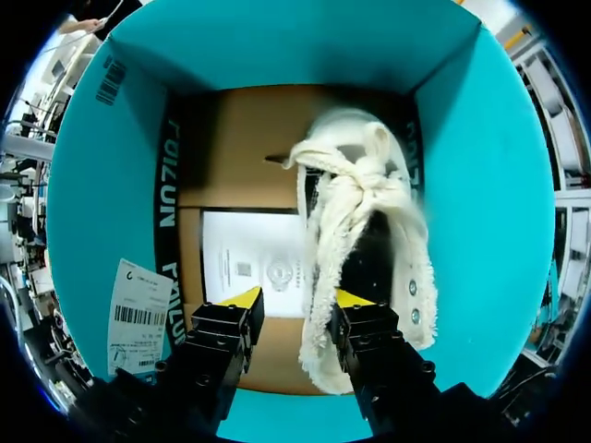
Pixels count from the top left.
The point at (390,212) sits 10.2 centimetres from the camera.
Measured in 3D, the distance from the point at (390,212) to the point at (293,352) is 18.8 centimetres.
Out of the point at (269,79) and the point at (422,230), the one further from the camera is the point at (269,79).
The point at (293,352) has a depth from the camera of 18.9 centimetres.
The z-distance from the camera to the point at (456,214) is 10.8 centimetres.
